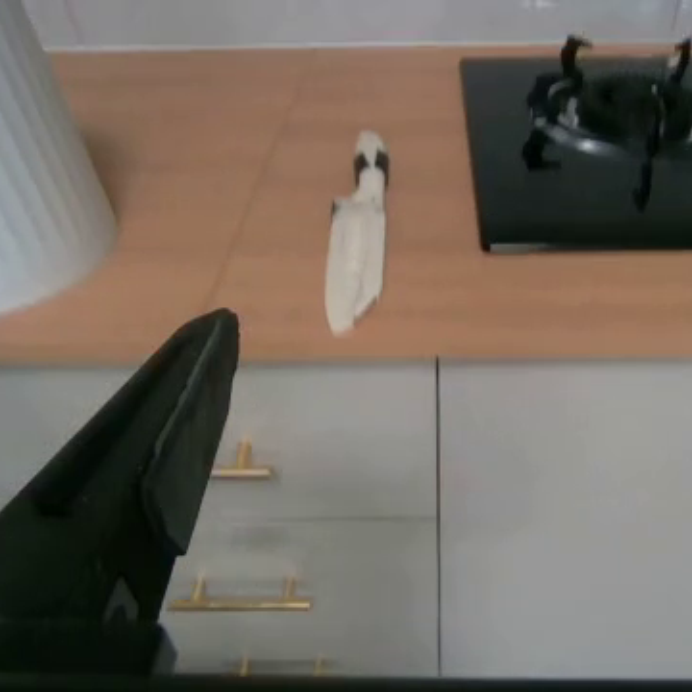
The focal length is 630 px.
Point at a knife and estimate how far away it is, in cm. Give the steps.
Pixel: (354, 258)
Endpoints: (329, 232), (385, 235)
Size in pixels = sqrt((385 - 329)^2 + (235 - 232)^2) = 56 px
True size ≈ 4.2 cm
Depth = focal length * true size / size in pixels = 630 * 4.2 / 56 = 47.2 cm
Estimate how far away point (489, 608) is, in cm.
73.5
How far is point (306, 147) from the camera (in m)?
0.599
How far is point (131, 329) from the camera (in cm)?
40.6
